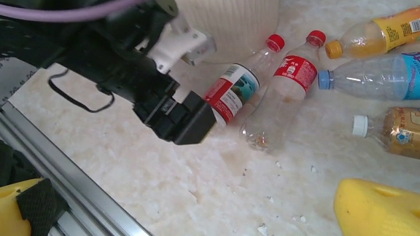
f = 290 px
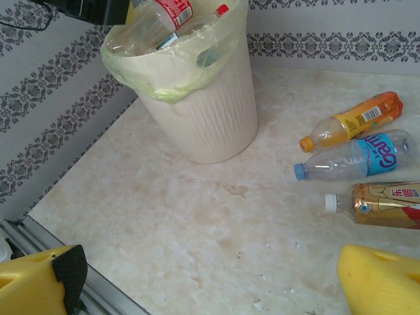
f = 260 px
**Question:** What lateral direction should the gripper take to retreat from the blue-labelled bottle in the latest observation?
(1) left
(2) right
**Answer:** (1) left

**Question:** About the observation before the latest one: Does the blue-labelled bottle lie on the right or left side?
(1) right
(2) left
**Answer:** (1) right

